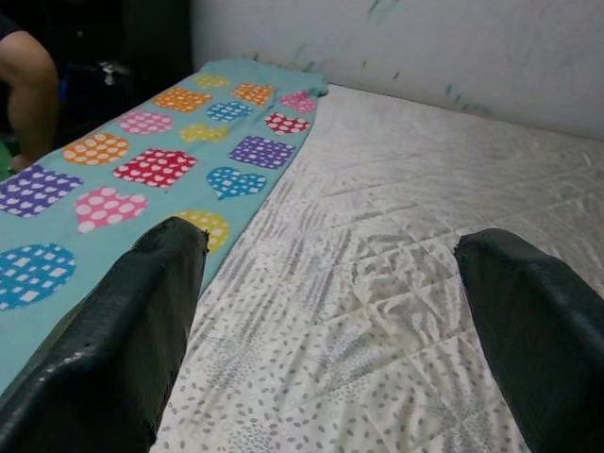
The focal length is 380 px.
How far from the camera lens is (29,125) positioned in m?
1.03

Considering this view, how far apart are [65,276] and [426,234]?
2.004ft

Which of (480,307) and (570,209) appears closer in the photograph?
(480,307)

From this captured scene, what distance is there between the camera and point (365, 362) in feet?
1.65

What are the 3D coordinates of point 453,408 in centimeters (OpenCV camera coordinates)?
(18.5, 22.4, 46.7)

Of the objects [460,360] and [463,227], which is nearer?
[460,360]

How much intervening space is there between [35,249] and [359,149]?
72.0cm

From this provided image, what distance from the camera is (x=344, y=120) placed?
3.692 feet

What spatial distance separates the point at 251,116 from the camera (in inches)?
41.79

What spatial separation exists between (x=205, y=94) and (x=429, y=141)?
664mm

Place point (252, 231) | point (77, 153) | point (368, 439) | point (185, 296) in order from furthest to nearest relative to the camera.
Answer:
1. point (77, 153)
2. point (252, 231)
3. point (368, 439)
4. point (185, 296)

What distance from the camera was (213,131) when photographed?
3.183 ft

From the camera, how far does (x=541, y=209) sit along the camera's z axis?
857mm

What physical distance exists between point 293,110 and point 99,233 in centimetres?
67.2

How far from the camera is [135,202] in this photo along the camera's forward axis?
0.72 m

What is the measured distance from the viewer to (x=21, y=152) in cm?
111.7

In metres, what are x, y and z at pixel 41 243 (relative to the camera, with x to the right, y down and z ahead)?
(-0.415, 0.032, 0.613)

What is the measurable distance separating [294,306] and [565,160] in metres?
0.96

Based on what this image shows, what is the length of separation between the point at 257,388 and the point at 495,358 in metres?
0.42

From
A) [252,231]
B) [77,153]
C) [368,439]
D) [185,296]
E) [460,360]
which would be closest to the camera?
[185,296]

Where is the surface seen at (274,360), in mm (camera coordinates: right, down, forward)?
(-35, 175, 493)

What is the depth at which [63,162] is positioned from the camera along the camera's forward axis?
79.3 centimetres
